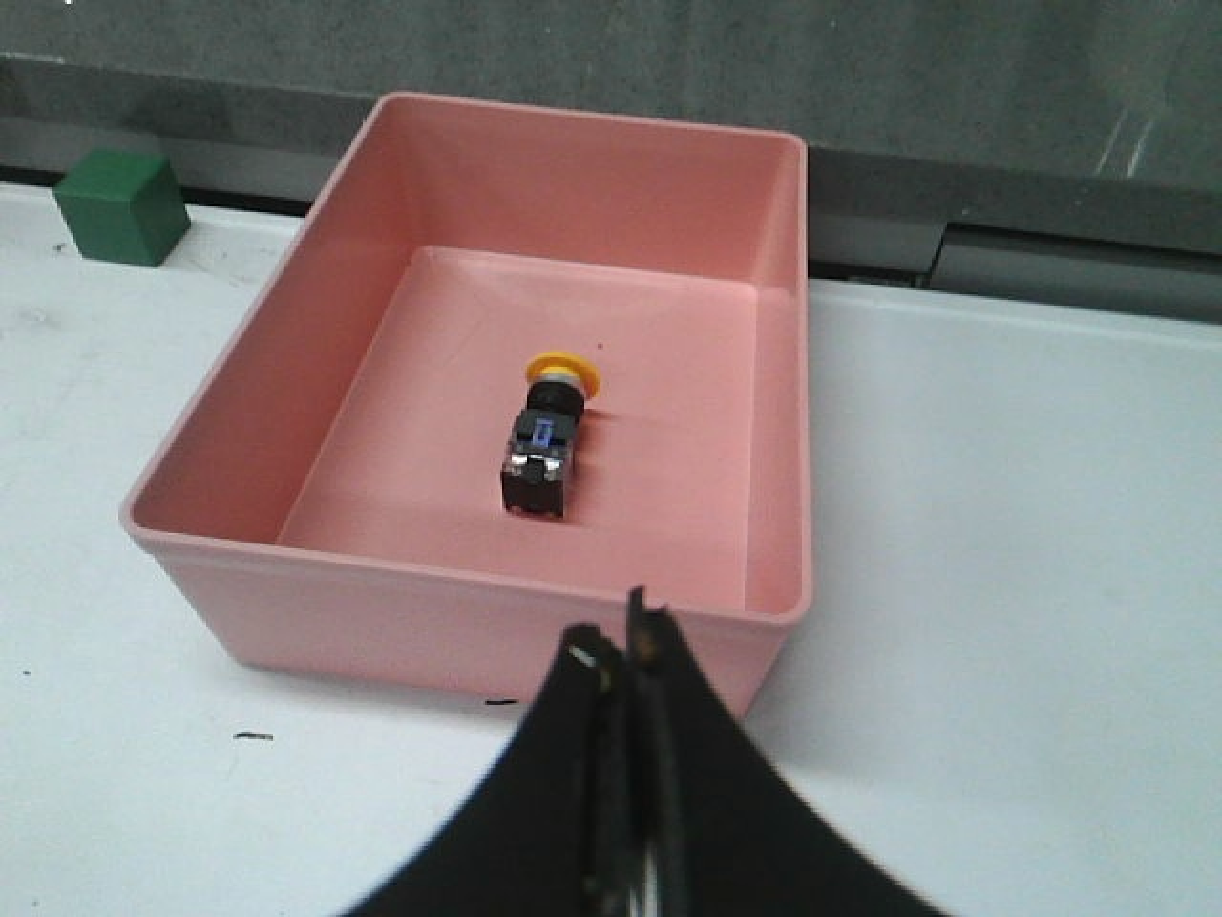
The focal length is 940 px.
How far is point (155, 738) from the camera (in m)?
0.378
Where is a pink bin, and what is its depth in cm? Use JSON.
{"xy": [316, 501], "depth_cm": 45.4}
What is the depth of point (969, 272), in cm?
59.0
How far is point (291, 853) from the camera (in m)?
0.352
